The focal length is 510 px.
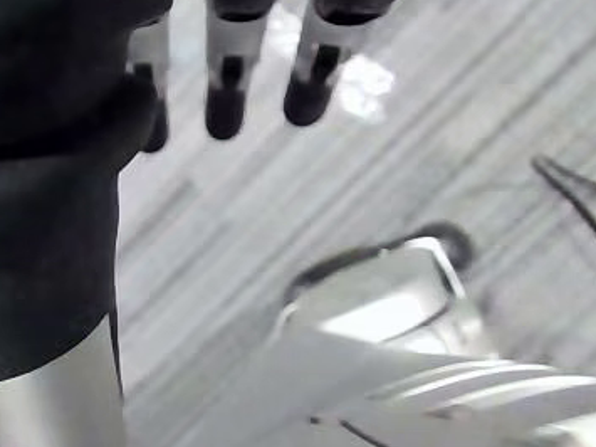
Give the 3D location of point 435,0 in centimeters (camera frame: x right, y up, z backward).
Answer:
(15.2, 25.1, -60.1)

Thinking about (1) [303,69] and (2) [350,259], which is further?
(2) [350,259]

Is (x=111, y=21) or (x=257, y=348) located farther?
(x=257, y=348)

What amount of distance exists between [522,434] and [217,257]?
0.461m

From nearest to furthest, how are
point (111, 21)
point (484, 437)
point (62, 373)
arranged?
point (111, 21) → point (62, 373) → point (484, 437)

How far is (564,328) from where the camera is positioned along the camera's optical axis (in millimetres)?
578

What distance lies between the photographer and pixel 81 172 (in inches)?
2.23

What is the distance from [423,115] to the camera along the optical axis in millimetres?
594

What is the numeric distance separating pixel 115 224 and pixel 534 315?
1.873 ft

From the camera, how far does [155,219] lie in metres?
0.598

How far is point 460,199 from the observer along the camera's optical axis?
23.14 inches

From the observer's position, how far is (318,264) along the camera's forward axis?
0.588 meters

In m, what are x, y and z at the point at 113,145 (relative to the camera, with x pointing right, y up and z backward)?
(-0.023, 0.010, -0.061)

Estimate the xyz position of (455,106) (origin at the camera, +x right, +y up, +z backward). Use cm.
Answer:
(16.7, 12.8, -59.3)

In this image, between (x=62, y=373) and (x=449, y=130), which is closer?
(x=62, y=373)

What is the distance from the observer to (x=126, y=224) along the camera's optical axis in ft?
1.965

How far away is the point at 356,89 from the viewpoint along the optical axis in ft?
1.962

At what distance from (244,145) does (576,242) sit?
1.157ft

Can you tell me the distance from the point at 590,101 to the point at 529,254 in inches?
6.68

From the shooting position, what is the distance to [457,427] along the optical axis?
0.745 feet

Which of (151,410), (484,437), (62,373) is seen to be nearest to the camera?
(62,373)

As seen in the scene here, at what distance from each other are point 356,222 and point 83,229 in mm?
535
